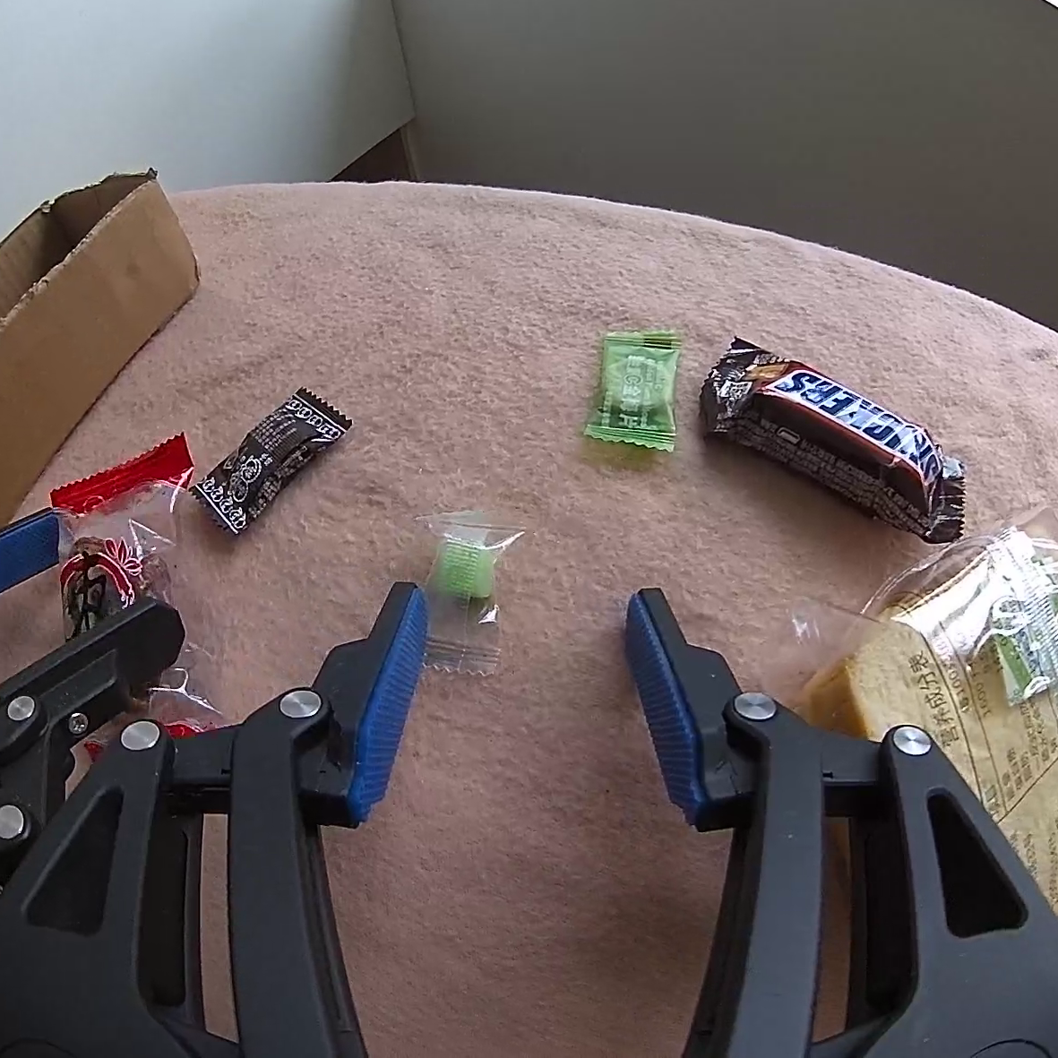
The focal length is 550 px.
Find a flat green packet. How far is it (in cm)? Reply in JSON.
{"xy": [636, 391], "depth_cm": 15.7}
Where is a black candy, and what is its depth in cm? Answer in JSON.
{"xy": [273, 463], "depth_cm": 15.1}
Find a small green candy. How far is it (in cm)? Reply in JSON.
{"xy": [466, 575], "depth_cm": 13.5}
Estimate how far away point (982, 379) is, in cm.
15.3
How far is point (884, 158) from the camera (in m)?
0.461
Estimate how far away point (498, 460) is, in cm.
15.4
